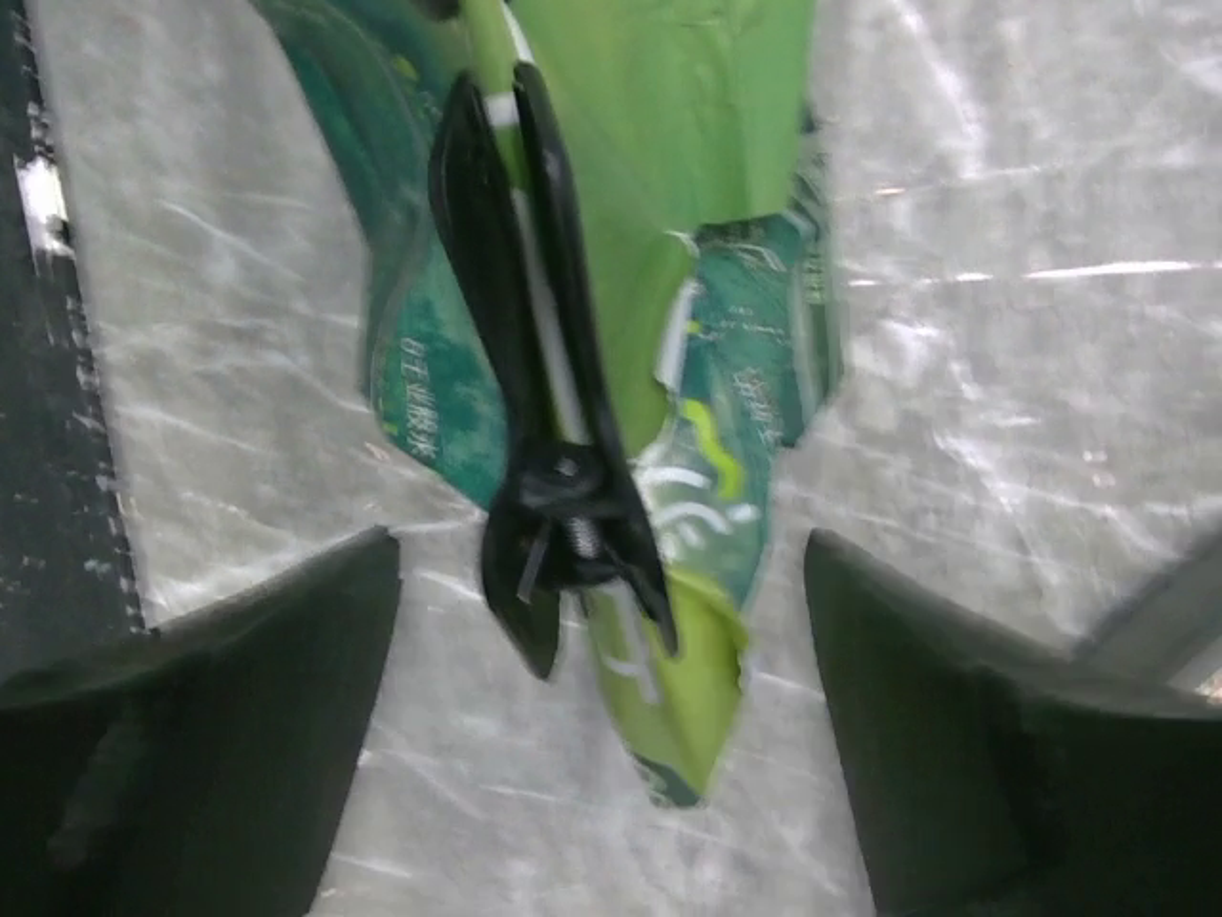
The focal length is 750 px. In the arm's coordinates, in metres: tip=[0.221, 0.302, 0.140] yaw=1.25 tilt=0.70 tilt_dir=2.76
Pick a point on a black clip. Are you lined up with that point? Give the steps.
Black clip: at (566, 526)
Where the gripper would land if lowered vertically: (597, 445)
Gap right in the image ≈ -0.003 m
Gap up in the image ≈ 0.020 m (as if seen from straight overhead; perspective puts the point's pixel below the landing spot)
Image right, in the arm's axes = (cos(yaw), sin(yaw)) = (cos(1.25), sin(1.25)) = (0.315, 0.949)
Image up, in the arm's axes = (-sin(yaw), cos(yaw)) = (-0.949, 0.315)
Move = gap right × image right + gap up × image up = -0.003 × (0.315, 0.949) + 0.020 × (-0.949, 0.315) = (-0.020, 0.003) m
Goal = tip + move = (0.221, 0.302) + (-0.020, 0.003) = (0.201, 0.305) m
Distance to move = √((-0.020)² + 0.003²) = 0.02022 m
Lined up (within 0.02 m)? 0.02022 ≥ 0.02, so no
